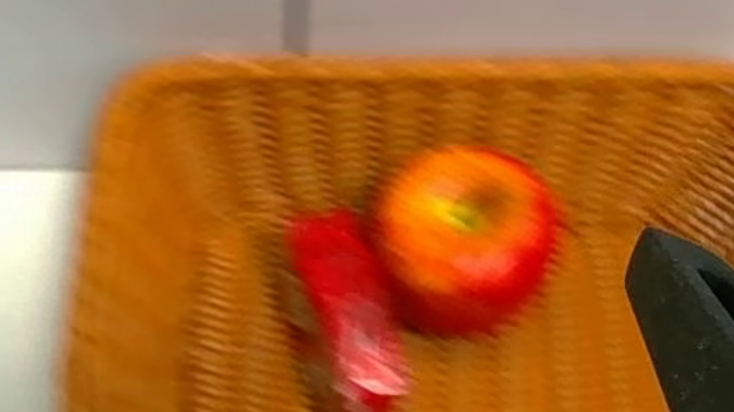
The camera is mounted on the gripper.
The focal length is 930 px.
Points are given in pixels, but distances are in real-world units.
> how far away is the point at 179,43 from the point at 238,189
0.079 m
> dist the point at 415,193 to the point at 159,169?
0.119 m
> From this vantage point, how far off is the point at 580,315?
0.446 m
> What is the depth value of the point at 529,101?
0.430 m
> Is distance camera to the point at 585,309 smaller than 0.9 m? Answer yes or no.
Yes
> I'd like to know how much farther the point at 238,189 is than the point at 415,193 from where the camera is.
0.063 m
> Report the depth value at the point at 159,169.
0.419 m
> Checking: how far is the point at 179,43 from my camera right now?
0.410 m
